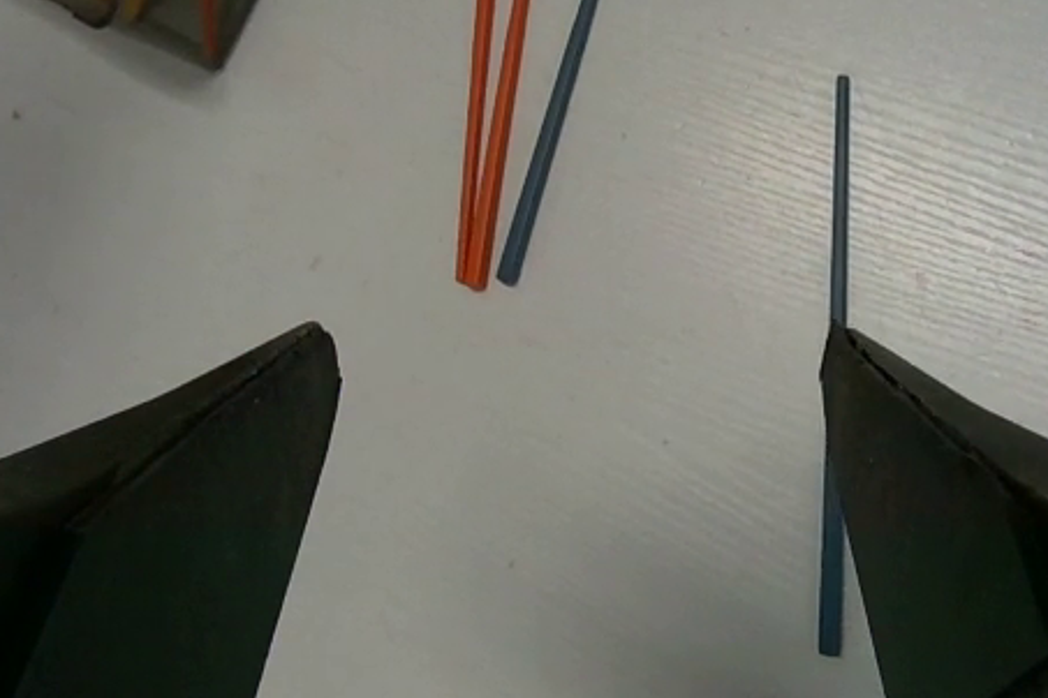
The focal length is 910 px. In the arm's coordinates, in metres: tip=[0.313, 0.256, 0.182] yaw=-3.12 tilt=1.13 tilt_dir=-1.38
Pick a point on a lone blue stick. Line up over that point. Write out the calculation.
Lone blue stick: at (838, 192)
Going straight down, the gripper lands at: (763, 400)
Gap right in the image: about 0.027 m
Gap up in the image: about 0.068 m
Image right, in the arm's axes = (cos(yaw), sin(yaw)) = (cos(-3.12), sin(-3.12)) = (-1.000, -0.022)
Image up, in the arm's axes = (-sin(yaw), cos(yaw)) = (0.022, -1.000)
Move = gap right * image right + gap up * image up = 0.027 * (-1.000, -0.022) + 0.068 * (0.022, -1.000) = (-0.026, -0.069) m
Target = tip + move = (0.313, 0.256) + (-0.026, -0.069) = (0.287, 0.187) m
Distance to move = sqrt((-0.026)^2 + (-0.069)^2) = 0.074 m
Lined up already (within 0.02 m)? 0.074 >= 0.02, so no
